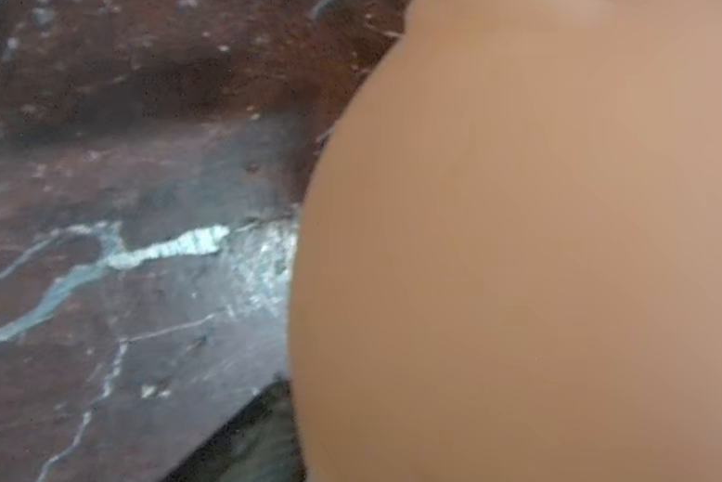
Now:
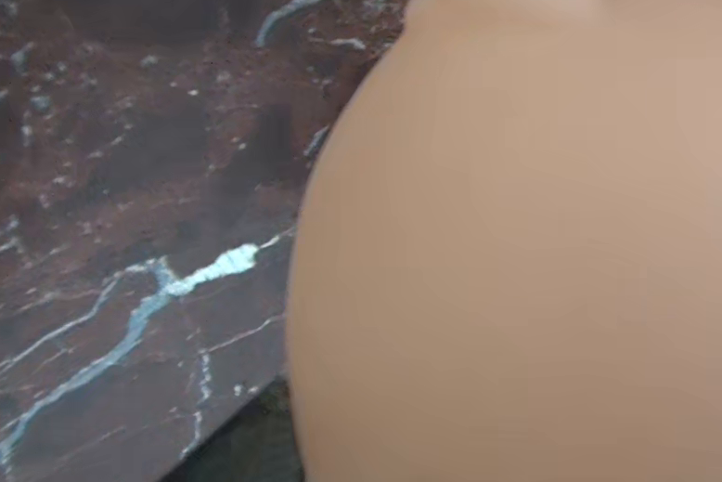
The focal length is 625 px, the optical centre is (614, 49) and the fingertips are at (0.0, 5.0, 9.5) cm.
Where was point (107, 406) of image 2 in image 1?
out of view
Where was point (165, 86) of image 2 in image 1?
[195, 34]
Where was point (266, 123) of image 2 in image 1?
[290, 98]
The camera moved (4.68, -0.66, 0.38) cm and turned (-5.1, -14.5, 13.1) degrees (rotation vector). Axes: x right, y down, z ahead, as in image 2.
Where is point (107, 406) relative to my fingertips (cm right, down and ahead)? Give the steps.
In image 1: out of view, so can't triangulate
Estimated depth ≈ 14.7 cm
Right of the camera ≈ -12.0 cm
Down from the camera ≈ 7.9 cm
Offset = (right, down, depth) − fingertips = (-12.0, 7.9, 14.7) − (0.0, 5.0, 9.5) = (-12.0, 2.9, 5.2) cm
Between the fingers? no
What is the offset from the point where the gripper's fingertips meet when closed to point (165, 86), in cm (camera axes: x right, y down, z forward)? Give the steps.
In image 1: (195, 34)
Lens distortion: small
Corrected for the turn = (195, 34) rotated by (5.1, 14.5, -13.1) degrees = (394, 51)
Shift in x = 394 − 165 = 229 px
Pixels from centre = 394 − 614 = -220 px
Depth = (focal length × move right − pixels from centre × move ahead) ÷ shift = (625 × 4.68 − (-220) × 0.38) ÷ 229 = (2925 − (-83.6)) ÷ 229 = 3008.6 ÷ 229 = 13.1 cm
Right of the camera = (x − centre x) × depth ÷ focal length = (165 − 614) × 13.1 ÷ 625 = -9.4 cm
Down from the camera = (y − centre y) × depth ÷ focal length = (86 − 49) × 13.1 ÷ 625 = 0.8 cm
Offset = (right, down, depth) − fingertips = (-9.4, 0.8, 13.1) − (0.0, 5.0, 9.5) = (-9.4, -4.2, 3.6) cm
Between the fingers? no
